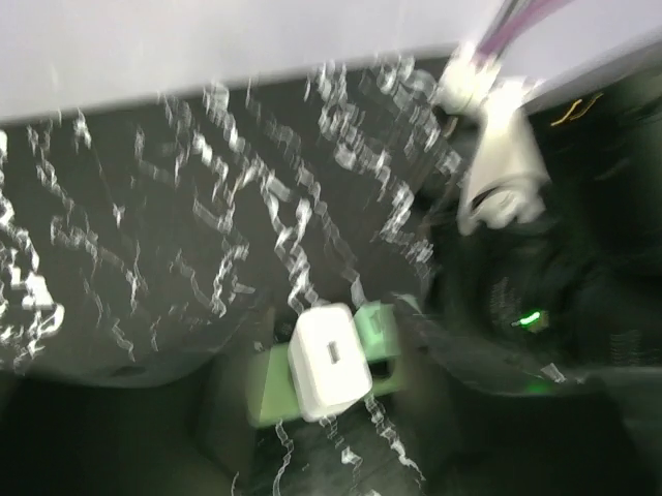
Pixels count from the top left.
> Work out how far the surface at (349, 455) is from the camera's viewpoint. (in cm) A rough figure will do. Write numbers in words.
twenty-eight centimetres
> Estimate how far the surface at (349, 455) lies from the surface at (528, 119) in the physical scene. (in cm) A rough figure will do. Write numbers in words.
twenty-five centimetres
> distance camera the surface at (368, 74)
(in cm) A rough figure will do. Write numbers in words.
fifty-one centimetres
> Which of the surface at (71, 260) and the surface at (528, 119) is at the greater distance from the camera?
the surface at (71, 260)
